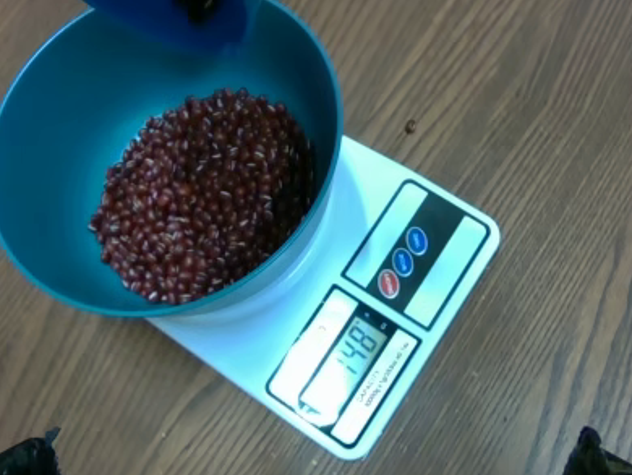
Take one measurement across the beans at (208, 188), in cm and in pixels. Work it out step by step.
Physical size ≈ 12.4 cm
Endpoints: (111, 268), (293, 119)
Apparent size = √((293 − 111)² + (268 − 119)²) = 235 px
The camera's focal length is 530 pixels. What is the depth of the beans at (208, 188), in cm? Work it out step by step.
Depth = focal length × physical size ÷ apparent size = 530 × 12.4 ÷ 235 = 28.0 cm
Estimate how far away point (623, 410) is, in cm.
26.4
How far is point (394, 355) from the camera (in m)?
0.274
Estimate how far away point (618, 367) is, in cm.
27.0
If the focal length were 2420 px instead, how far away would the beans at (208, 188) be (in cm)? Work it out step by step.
Depth = focal length × physical size ÷ apparent size = 2420 × 12.4 ÷ 235 = 127.7 cm
